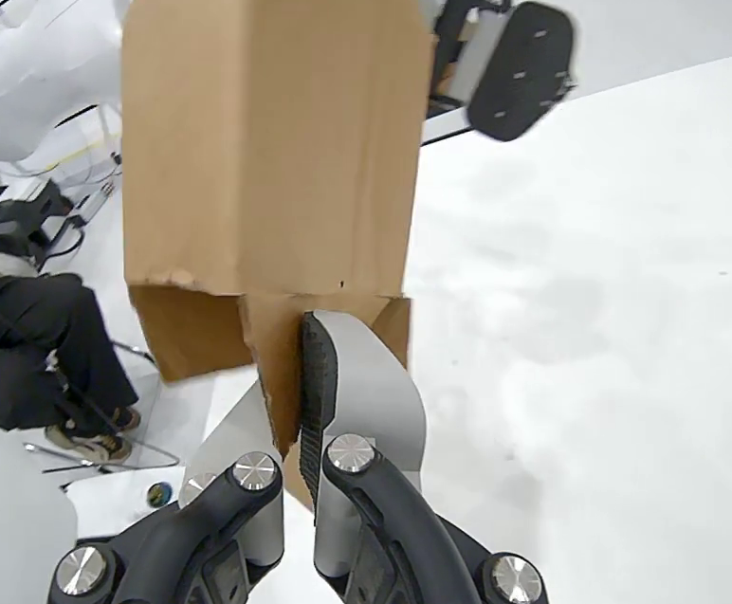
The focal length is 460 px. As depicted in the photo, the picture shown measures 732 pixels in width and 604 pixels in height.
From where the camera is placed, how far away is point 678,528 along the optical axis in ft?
0.778

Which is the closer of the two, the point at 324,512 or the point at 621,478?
the point at 324,512

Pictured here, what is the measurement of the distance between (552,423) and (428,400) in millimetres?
85

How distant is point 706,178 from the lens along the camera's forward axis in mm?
391

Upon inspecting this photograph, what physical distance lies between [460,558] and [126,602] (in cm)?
4.8

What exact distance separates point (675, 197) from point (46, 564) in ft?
1.972

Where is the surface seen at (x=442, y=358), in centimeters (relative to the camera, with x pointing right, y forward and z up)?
(5.6, 35.5, -4.4)

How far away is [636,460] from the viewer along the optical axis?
0.876 feet

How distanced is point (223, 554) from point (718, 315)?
1.163 feet

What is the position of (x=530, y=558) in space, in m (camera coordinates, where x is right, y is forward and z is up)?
(0.091, 0.249, -0.143)

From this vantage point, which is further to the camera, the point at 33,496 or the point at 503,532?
the point at 33,496

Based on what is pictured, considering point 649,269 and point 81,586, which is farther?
point 649,269

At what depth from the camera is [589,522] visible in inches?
9.92

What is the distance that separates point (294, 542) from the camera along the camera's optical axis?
290 millimetres

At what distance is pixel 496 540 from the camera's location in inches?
10.21

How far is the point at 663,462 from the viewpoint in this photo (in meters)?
0.262

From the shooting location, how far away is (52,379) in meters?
0.833

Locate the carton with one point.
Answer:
(266, 100)
